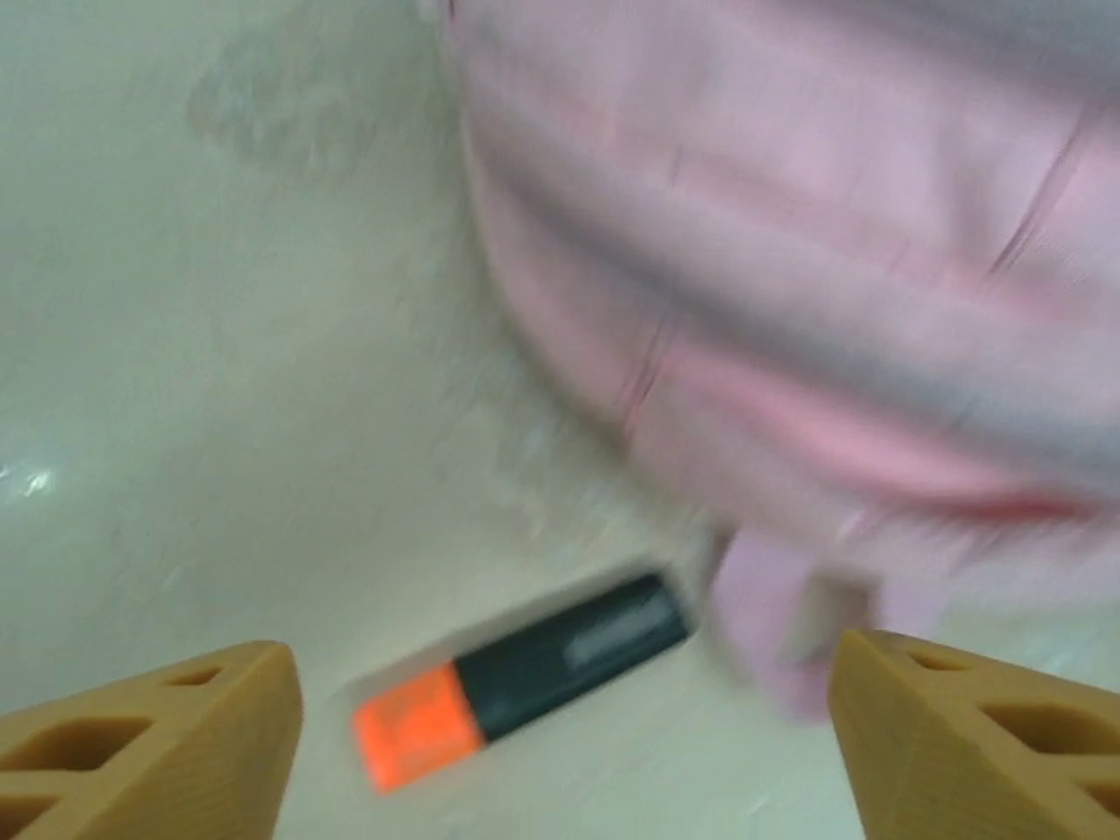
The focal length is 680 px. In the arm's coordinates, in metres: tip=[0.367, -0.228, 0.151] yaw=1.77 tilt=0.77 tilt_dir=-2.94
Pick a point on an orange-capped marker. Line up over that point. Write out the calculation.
Orange-capped marker: pixel (525, 674)
Spot straight below the gripper: (558, 650)
Error right in the image ≈ -0.010 m
Error up in the image ≈ -0.007 m
Image right, in the arm's axes = (cos(yaw), sin(yaw)) = (cos(1.77), sin(1.77)) = (-0.198, 0.980)
Image up, in the arm's axes = (-sin(yaw), cos(yaw)) = (-0.980, -0.198)
Move = error right × image right + error up × image up = -0.010 × (-0.198, 0.980) + (-0.007) × (-0.980, -0.198) = (0.009, -0.008) m
New position = tip + move = (0.367, -0.228) + (0.009, -0.008) = (0.376, -0.236) m
Length of the move = √(0.009² + (-0.008)²) = 0.012 m
Lined up already (within 0.02 m)? 0.012 < 0.02, so yes
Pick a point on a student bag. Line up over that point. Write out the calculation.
Student bag: pixel (786, 263)
Spot straight below the gripper: (558, 650)
Error right in the image ≈ 0.047 m
Error up in the image ≈ 0.077 m
Image right, in the arm's axes = (cos(yaw), sin(yaw)) = (cos(1.77), sin(1.77)) = (-0.198, 0.980)
Image up, in the arm's axes = (-sin(yaw), cos(yaw)) = (-0.980, -0.198)
Move = error right × image right + error up × image up = 0.047 × (-0.198, 0.980) + 0.077 × (-0.980, -0.198) = (-0.085, 0.031) m
New position = tip + move = (0.367, -0.228) + (-0.085, 0.031) = (0.282, -0.197) m
Length of the move = √((-0.085)² + 0.031²) = 0.090 m
Lined up already (within 0.02 m)? 0.090 ≥ 0.02, so no
